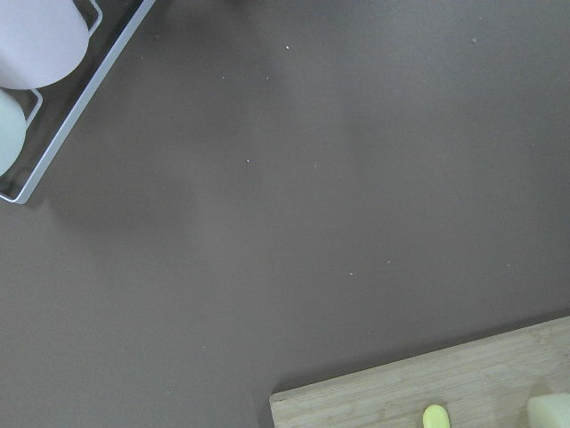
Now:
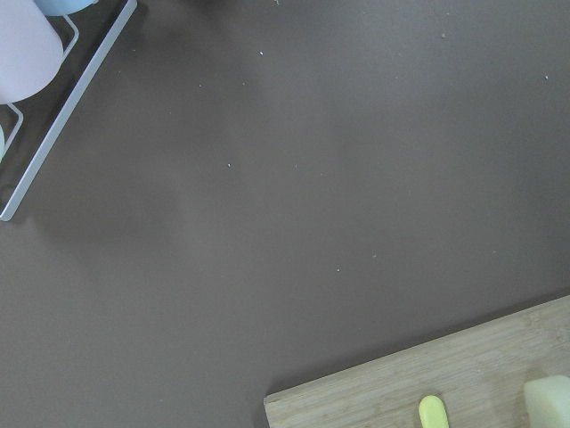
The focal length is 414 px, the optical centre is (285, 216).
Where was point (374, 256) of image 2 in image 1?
[388, 262]
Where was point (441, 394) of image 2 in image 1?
[445, 404]
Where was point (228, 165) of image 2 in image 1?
[247, 161]
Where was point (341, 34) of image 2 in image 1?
[370, 32]
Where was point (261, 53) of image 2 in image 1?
[287, 46]
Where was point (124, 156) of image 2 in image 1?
[142, 145]
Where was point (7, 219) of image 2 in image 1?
[22, 202]
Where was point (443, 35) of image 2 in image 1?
[474, 39]
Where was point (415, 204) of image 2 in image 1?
[433, 212]
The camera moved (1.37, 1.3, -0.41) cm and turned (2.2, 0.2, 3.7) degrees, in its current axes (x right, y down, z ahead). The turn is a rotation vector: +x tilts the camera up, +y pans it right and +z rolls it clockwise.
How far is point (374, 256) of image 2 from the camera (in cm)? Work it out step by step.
In image 1: (388, 262)
Lens distortion: small
Corrected for the turn = (388, 262) rotated by (-2.2, -0.2, -3.7) degrees = (390, 271)
Parallax in x = 390 − 374 = 16 px
Pixels from centre = 390 − 285 = 105 px
Depth = (focal length × move right − pixels from centre × move ahead) / parallax = (414 × 1.37 − 105 × (-0.41)) / 16 = (567.18 − (-43.05)) / 16 = 610.23 / 16 = 38.1 cm
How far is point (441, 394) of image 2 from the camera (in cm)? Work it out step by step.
In image 1: (445, 404)
Lens distortion: small
Corrected for the turn = (445, 404) rotated by (-2.2, -0.2, -3.7) degrees = (459, 412)
Parallax in x = 459 − 441 = 18 px
Pixels from centre = 459 − 285 = 174 px
Depth = (focal length × move right − pixels from centre × move ahead) / parallax = (414 × 1.37 − 174 × (-0.41)) / 18 = (567.18 − (-71.34)) / 18 = 638.52 / 18 = 35.5 cm
